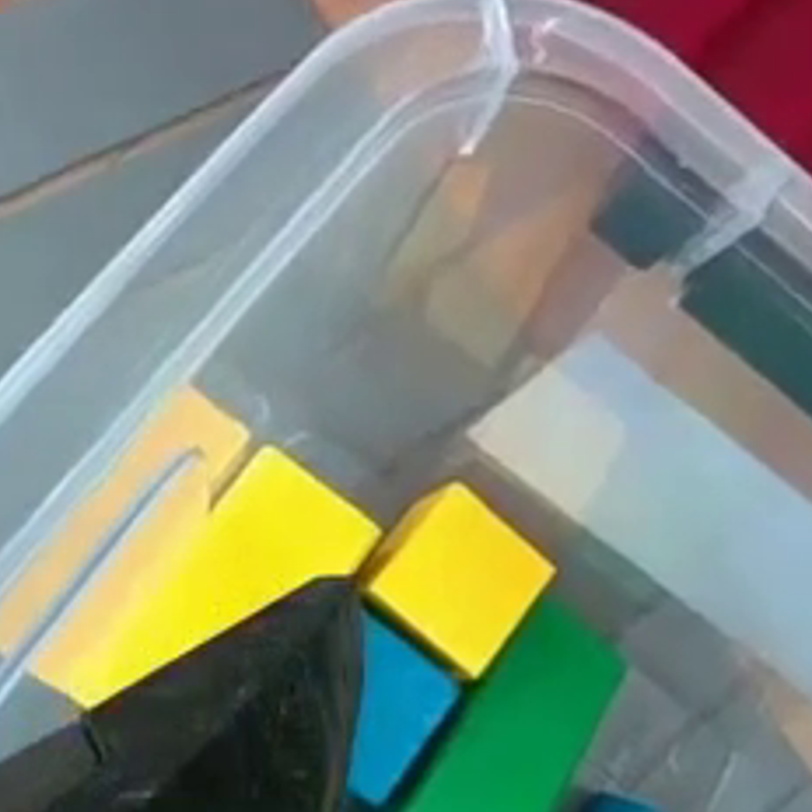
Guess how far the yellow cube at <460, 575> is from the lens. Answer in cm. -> Roughly 23.0 cm
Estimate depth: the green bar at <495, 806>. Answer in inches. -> Roughly 9.1 in
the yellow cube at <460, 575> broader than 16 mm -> Yes
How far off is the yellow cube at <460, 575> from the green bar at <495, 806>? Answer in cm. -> Roughly 4.8 cm
